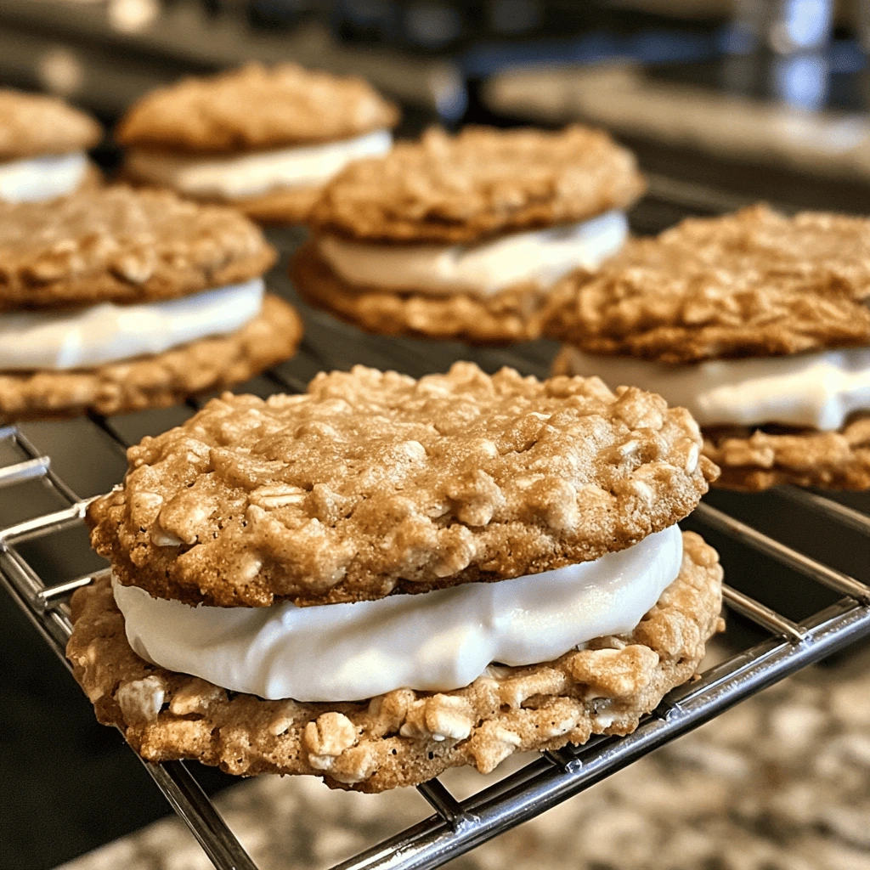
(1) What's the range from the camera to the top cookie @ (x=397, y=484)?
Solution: Looks like 21.8 centimeters.
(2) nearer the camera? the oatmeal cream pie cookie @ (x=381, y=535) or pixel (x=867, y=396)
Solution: The oatmeal cream pie cookie @ (x=381, y=535) sits closer.
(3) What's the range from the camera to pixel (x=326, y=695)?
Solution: About 21.6 centimeters.
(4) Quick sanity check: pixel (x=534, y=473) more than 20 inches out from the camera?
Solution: No.
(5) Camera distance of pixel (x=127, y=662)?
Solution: Around 22.7 centimeters.
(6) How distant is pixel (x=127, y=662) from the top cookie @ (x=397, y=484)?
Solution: Just about 4.2 centimeters.
